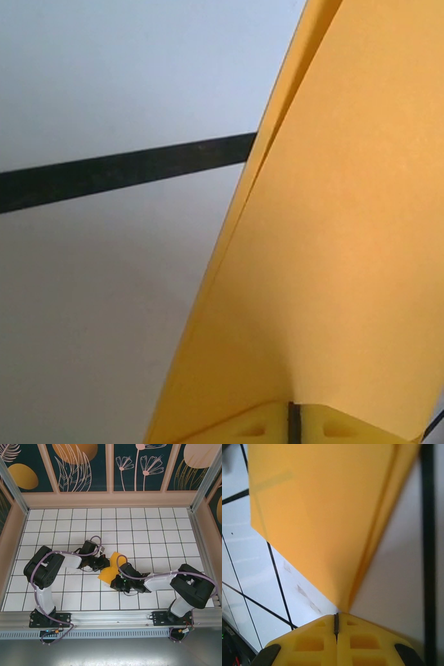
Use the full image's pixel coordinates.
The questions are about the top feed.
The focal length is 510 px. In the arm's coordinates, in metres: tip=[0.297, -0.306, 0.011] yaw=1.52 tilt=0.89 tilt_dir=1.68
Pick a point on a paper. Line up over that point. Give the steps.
Paper: at (393, 188)
Where the gripper would land: (278, 420)
Offset right in the image: about 0.034 m
Offset up in the image: about 0.038 m
Image right, in the arm's axes = (cos(yaw), sin(yaw)) = (cos(1.52), sin(1.52)) = (0.051, 0.999)
Image up, in the arm's axes = (-sin(yaw), cos(yaw)) = (-0.999, 0.051)
Move = offset right * image right + offset up * image up = 0.034 * (0.051, 0.999) + 0.038 * (-0.999, 0.051) = (-0.036, 0.036) m
New position = tip + move = (0.297, -0.306) + (-0.036, 0.036) = (0.261, -0.270) m
Length of the move = sqrt((-0.036)^2 + 0.036^2) = 0.051 m
Lined up already (within 0.02 m)? 0.051 >= 0.02, so no
